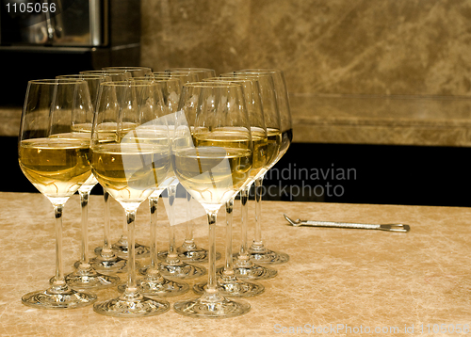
- How wide is the wine glass at (130, 169), for grasping purposes, in centimeters? Number only.
= 7
- will need to grip the pale yellow wine at (130, 168), how wide is it
Give it in centimeters. Number only.
= 7
- What's the physical length of the wine glass at (130, 169), in centimeters? Number only.
= 22
